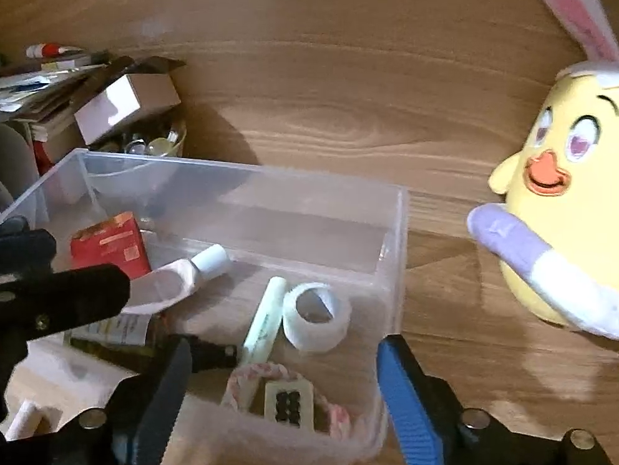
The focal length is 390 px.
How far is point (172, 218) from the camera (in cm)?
29.7
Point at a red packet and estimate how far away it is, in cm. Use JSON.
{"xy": [112, 240], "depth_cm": 26.5}
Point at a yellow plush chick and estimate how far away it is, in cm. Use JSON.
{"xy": [604, 175], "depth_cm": 14.9}
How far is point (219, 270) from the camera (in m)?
0.261
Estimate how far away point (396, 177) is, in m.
0.342
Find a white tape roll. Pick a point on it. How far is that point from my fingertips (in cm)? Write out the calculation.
Where the fingertips would meet: at (283, 354), depth ~ 12.9 cm
White tape roll: at (310, 336), depth ~ 21.4 cm
Ahead = object depth - fingertip depth = 21.4 - 12.9 = 8.5 cm
Right of the fingertips ~ 1.6 cm
Down from the fingertips ~ 1.4 cm
Straight-line distance = sqrt(ahead**2 + right**2 + down**2) = sqrt(8.5**2 + 1.6**2 + 1.4**2) = 8.8 cm
